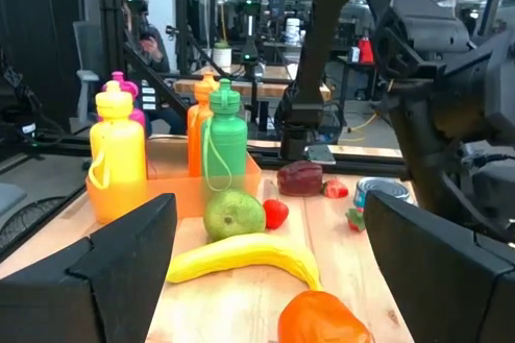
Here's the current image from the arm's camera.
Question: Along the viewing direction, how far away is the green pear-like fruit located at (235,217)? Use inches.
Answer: 16.6 in

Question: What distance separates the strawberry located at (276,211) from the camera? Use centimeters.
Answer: 49.0 cm

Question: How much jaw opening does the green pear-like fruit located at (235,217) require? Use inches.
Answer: 3.0 in

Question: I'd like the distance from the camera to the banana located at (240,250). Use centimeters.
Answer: 39.4 cm

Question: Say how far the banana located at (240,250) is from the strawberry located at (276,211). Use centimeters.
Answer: 11.2 cm

